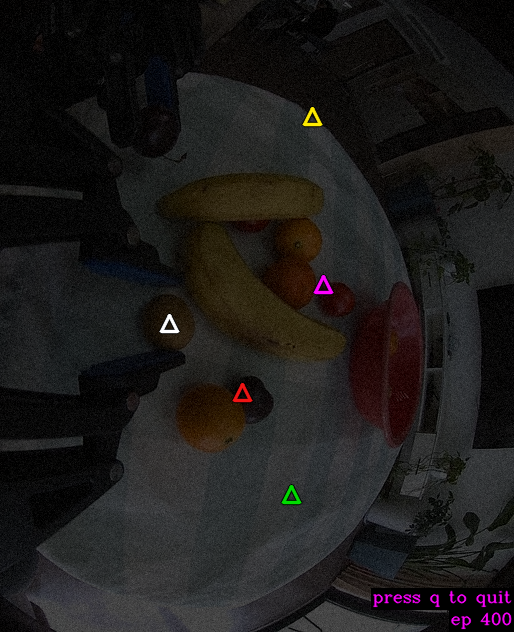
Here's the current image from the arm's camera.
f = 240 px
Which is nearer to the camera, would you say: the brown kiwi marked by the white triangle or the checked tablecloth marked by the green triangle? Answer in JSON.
{"answer": "brown kiwi"}
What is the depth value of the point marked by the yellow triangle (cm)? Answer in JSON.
{"answer_cm": 145}
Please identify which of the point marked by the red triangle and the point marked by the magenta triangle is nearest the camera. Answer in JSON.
{"answer": "point marked by the red triangle"}
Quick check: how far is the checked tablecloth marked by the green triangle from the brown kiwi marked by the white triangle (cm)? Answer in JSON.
{"answer_cm": 19}
